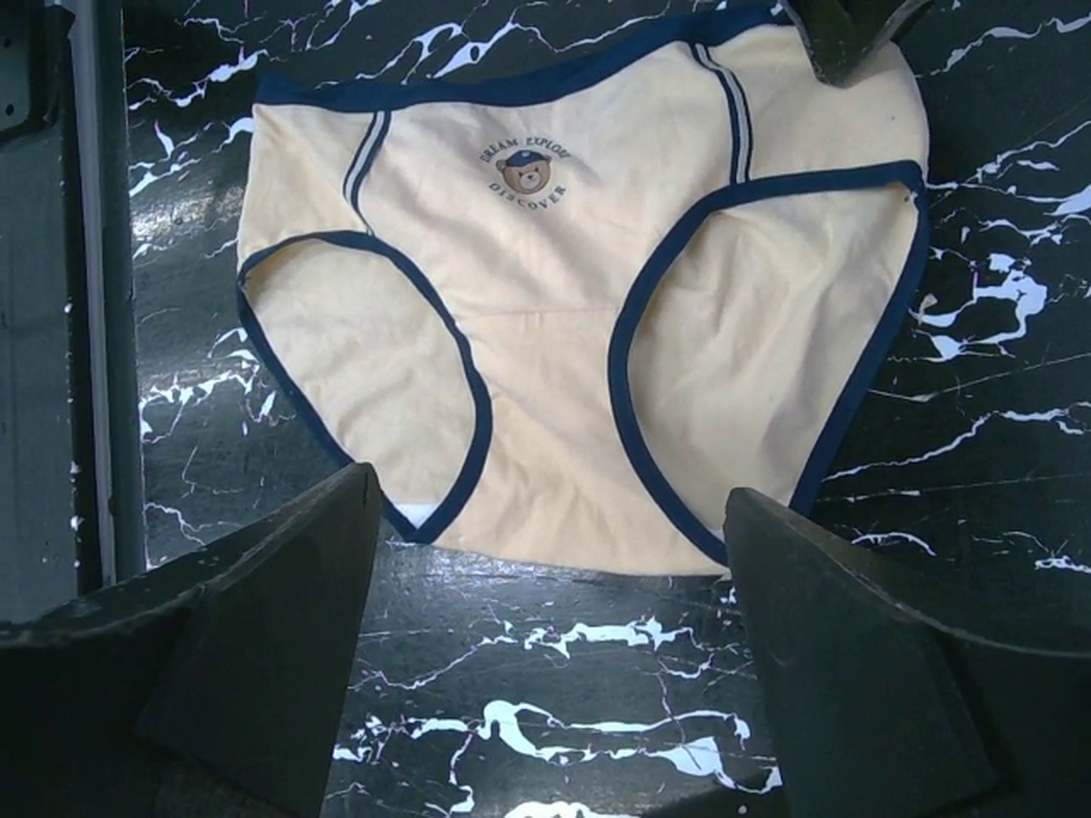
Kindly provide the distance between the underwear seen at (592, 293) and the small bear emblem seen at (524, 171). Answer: around 6.3 cm
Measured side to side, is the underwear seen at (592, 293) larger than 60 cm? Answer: no
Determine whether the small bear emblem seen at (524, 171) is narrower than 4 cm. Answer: yes
